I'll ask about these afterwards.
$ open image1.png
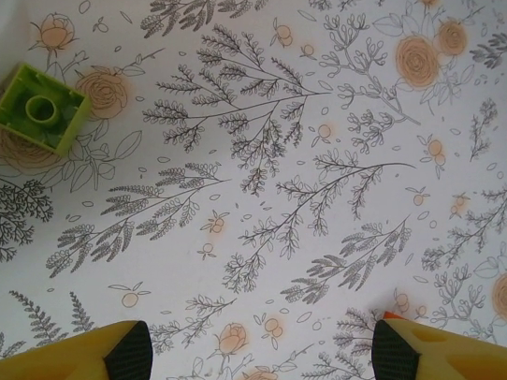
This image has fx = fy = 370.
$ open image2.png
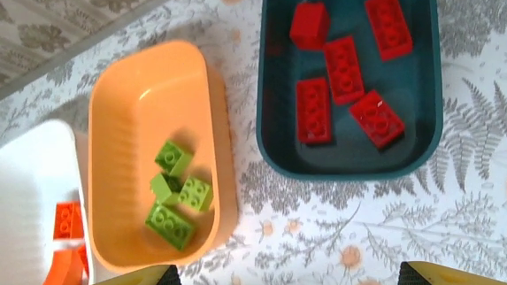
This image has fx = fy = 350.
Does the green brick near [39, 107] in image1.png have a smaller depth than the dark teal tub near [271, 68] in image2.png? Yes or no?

yes

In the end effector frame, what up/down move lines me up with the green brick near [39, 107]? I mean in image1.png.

up: 0.037 meters

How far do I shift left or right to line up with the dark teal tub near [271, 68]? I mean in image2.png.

left: 0.014 meters

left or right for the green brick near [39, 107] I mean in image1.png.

left

